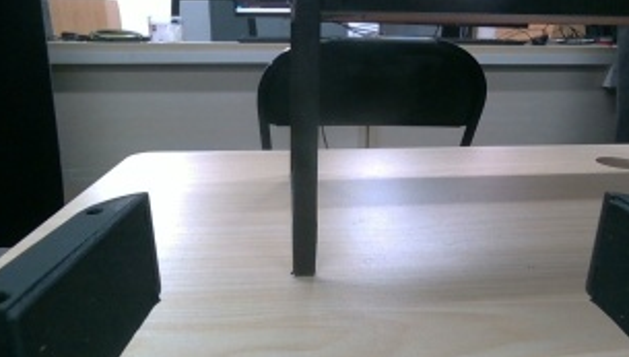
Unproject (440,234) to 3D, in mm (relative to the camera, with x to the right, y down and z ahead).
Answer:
(94, 41, 331)

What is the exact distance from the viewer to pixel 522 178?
1.492ft

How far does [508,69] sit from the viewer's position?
156.3 centimetres

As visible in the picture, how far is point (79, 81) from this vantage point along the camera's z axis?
1457 mm

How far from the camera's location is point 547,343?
0.213 meters

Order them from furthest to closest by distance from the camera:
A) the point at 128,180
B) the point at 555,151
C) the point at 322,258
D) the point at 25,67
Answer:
the point at 25,67, the point at 555,151, the point at 128,180, the point at 322,258

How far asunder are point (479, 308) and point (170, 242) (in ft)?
0.684

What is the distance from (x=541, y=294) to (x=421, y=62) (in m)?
0.620

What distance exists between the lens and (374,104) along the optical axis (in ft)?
2.756

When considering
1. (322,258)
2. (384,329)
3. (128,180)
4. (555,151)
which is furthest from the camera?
(555,151)

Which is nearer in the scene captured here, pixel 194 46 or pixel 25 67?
pixel 25 67

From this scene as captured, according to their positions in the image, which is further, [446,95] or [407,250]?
[446,95]

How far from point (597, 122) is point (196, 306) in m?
1.811

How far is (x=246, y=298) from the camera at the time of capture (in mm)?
253

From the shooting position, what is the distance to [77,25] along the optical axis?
3567 millimetres

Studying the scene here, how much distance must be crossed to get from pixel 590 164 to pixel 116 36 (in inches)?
59.75

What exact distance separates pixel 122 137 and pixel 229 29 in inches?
41.19

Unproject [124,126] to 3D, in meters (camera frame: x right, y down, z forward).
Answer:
(-0.635, -0.173, 1.517)

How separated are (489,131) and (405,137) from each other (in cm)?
39.0

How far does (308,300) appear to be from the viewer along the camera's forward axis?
25.1 cm

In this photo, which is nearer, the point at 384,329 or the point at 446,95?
the point at 384,329

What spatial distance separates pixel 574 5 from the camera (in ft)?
0.857

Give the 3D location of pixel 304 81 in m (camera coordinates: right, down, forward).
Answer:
(-0.005, -0.049, 0.226)
